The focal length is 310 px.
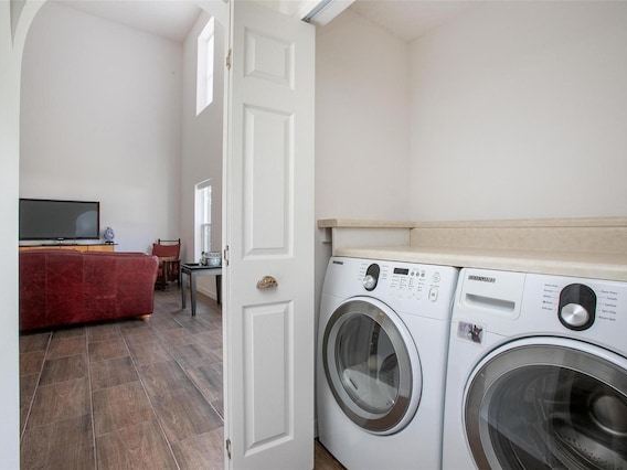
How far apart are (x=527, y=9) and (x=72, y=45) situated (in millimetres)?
7366

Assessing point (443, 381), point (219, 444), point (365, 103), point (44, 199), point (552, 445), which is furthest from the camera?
point (44, 199)

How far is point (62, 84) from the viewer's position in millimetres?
5780

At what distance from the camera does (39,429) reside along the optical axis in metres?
1.63

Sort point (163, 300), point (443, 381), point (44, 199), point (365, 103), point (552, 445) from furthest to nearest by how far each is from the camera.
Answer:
point (44, 199) → point (163, 300) → point (365, 103) → point (443, 381) → point (552, 445)

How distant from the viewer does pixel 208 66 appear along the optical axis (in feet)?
19.2

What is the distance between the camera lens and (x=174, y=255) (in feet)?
20.0

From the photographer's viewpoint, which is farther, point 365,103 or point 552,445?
point 365,103

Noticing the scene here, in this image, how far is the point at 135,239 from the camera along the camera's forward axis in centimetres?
626

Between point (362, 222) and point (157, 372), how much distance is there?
1.89 metres

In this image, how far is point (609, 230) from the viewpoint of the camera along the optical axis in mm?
1275

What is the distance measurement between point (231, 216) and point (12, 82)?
712 mm

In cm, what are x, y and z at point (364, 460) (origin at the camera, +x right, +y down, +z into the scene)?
(21, 93, 130)

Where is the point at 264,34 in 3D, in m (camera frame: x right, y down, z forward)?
(-0.20, -0.82, 1.28)

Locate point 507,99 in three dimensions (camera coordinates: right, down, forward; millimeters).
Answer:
(1012, -706, 1632)

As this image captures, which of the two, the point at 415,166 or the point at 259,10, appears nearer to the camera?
the point at 259,10

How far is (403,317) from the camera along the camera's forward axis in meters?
1.16

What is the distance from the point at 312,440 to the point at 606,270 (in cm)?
128

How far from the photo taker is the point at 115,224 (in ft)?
20.0

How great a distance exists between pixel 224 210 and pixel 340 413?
1033 mm

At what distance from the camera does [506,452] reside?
887 mm

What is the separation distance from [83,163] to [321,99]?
20.0 feet

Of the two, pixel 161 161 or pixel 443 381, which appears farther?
pixel 161 161
